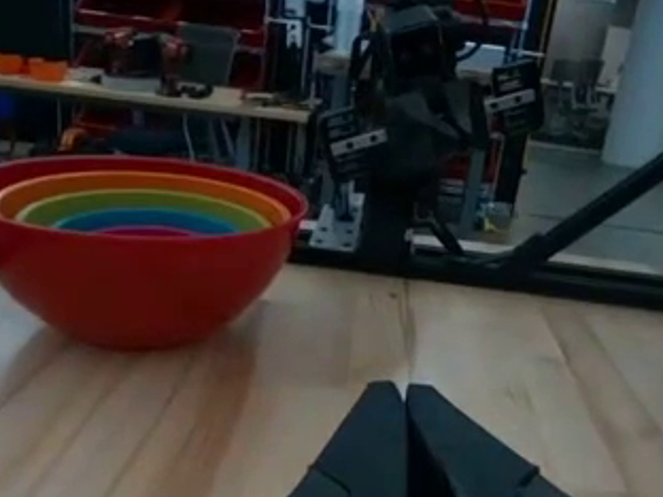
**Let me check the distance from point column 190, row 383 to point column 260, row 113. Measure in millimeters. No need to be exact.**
about 2183 mm

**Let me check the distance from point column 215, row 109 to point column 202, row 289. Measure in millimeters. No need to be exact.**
about 2209 mm

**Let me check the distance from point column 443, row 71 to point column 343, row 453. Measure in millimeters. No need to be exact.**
about 528 mm

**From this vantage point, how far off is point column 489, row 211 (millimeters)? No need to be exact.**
about 3745 mm

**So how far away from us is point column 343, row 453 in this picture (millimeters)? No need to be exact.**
about 78 mm

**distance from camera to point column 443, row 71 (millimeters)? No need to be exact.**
about 571 mm

